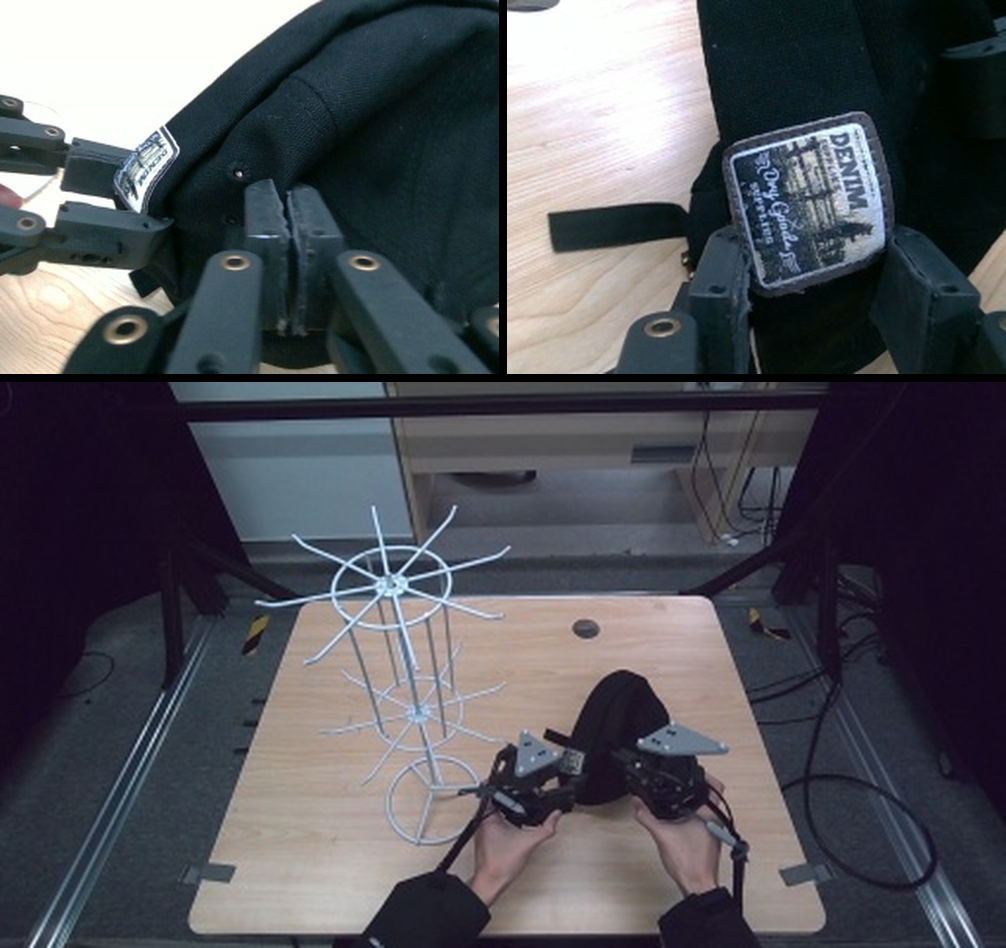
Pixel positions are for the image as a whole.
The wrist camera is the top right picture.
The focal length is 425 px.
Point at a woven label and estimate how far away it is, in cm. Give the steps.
Position in the image: (809, 200)
Edge pixels: (736, 224), (889, 183)
Size in pixels = √((889 - 736)² + (224 - 183)²) = 158 px
Physical size ≈ 2.9 cm
Depth = focal length × physical size / size in pixels = 425 × 2.9 / 158 = 7.8 cm
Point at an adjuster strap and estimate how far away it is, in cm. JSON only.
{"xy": [615, 225], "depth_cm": 19.1}
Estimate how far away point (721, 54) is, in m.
0.082
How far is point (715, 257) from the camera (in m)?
0.077
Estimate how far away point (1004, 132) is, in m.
0.092
